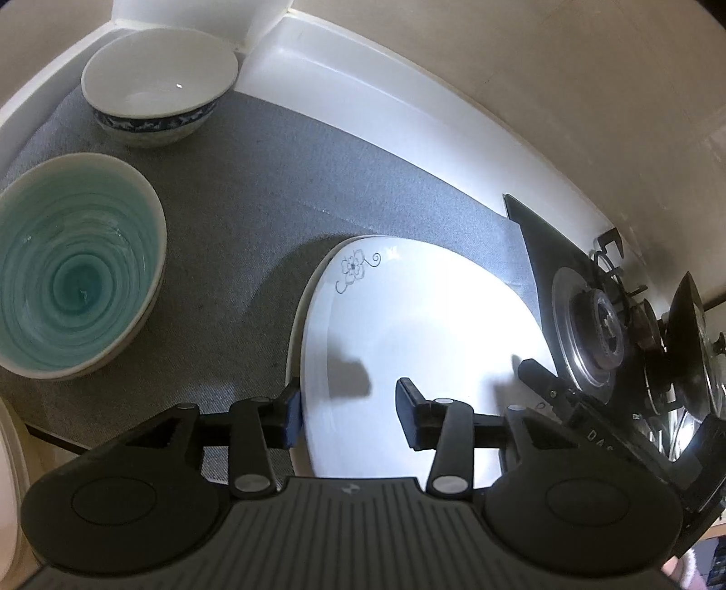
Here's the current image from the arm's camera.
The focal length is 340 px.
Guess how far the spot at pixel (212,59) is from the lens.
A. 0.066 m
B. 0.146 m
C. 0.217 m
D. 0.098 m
C
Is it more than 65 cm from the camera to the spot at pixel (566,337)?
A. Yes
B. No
B
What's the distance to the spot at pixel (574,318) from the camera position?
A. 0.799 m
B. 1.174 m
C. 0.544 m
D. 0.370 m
D
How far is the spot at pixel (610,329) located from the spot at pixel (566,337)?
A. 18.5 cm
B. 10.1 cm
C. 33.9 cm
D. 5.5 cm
B
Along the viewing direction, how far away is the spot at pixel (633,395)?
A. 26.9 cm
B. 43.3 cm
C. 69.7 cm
B
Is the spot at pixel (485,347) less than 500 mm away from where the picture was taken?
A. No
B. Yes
B
